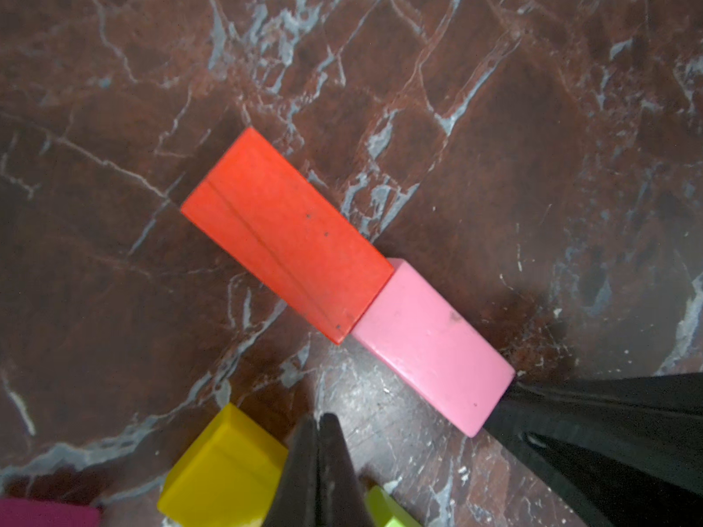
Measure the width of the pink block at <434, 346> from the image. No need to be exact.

About 28 millimeters across.

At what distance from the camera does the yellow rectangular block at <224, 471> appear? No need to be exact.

Its depth is about 87 millimeters.

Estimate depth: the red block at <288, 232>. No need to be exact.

It's about 86 millimeters away.

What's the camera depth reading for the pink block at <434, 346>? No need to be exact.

Looks like 99 millimeters.

